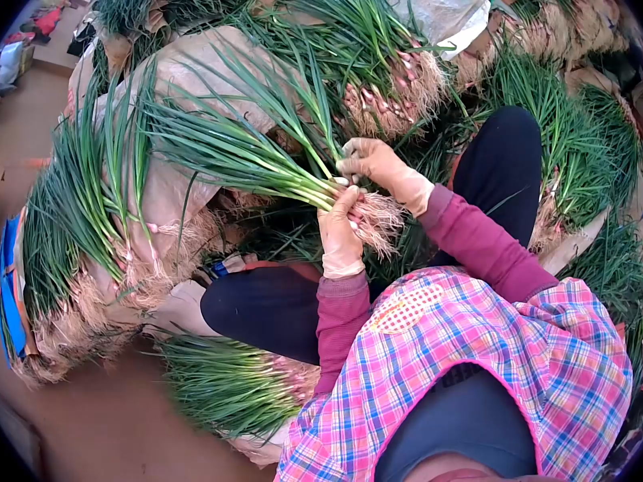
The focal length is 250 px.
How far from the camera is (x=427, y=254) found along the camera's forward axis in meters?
0.654

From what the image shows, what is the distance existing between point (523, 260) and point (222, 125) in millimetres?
563

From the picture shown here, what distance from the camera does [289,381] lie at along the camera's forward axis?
0.588m

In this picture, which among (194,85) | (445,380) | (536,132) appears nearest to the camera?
(445,380)

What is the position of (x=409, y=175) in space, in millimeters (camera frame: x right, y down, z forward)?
(130, -96, 340)

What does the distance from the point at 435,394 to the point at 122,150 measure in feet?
2.234

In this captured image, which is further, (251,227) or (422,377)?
(251,227)

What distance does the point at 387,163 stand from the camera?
0.351 metres

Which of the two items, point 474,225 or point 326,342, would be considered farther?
point 326,342

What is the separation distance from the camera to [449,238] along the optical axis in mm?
347

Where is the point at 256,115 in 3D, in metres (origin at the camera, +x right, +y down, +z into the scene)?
(-0.126, -0.241, 0.422)

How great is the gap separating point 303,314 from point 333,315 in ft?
0.171

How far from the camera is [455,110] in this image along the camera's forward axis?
1.830 feet

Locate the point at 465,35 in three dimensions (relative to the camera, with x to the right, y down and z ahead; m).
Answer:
(0.314, -0.447, 0.325)

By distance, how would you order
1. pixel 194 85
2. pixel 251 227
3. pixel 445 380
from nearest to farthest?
pixel 445 380
pixel 194 85
pixel 251 227

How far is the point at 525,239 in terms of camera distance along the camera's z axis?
379mm

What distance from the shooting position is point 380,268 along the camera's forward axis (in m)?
0.620

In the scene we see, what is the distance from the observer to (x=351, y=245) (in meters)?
0.375

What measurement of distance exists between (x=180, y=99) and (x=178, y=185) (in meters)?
0.200

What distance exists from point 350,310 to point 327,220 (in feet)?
0.463

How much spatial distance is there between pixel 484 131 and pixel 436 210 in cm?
21.2

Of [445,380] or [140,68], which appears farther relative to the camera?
[140,68]

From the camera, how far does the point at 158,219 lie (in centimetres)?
42.1
